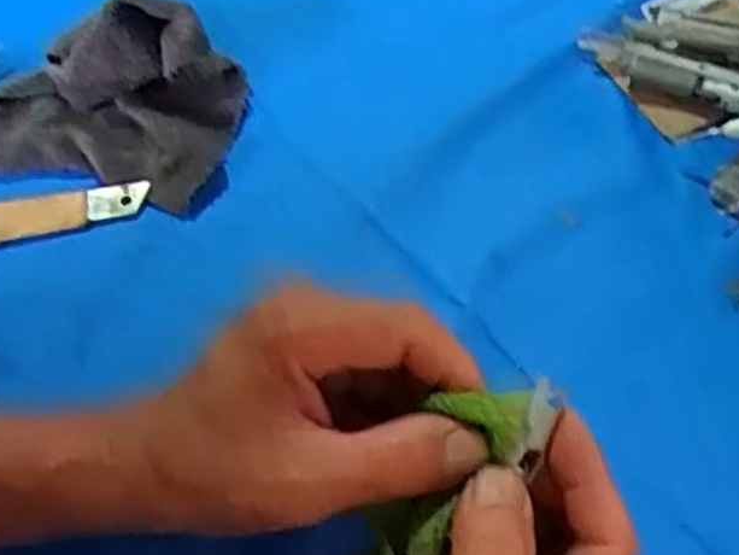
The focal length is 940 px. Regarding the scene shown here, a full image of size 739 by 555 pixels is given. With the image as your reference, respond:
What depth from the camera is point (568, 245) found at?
0.451 metres

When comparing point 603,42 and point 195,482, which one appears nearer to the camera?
point 195,482

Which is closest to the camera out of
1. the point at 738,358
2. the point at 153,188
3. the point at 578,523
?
the point at 578,523

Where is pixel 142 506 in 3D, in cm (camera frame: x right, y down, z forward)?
(-7.7, 7.8, 32.5)

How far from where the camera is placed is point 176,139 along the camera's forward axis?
0.474 m

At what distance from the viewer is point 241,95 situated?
492 millimetres

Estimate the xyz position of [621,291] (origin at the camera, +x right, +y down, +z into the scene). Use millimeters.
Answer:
(119, 7, 441)

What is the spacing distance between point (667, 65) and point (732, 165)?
0.208ft

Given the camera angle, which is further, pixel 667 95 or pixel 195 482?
pixel 667 95

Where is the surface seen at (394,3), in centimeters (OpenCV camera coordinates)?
(1.6, -17.6, 59.5)

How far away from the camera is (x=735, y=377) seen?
418 millimetres

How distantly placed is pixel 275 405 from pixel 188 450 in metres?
0.034

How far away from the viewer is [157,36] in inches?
18.82

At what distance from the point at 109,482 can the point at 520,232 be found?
0.227 m

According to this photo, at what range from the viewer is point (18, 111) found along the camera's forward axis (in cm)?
49.9

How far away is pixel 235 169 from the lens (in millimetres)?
486

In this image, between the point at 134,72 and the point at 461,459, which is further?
the point at 134,72

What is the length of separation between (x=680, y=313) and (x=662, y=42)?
0.149 metres

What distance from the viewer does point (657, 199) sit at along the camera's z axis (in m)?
0.455

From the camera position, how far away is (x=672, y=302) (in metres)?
0.435

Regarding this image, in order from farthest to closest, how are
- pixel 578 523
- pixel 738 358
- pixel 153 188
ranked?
1. pixel 153 188
2. pixel 738 358
3. pixel 578 523

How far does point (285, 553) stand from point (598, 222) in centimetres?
21.4

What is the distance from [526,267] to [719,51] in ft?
0.532
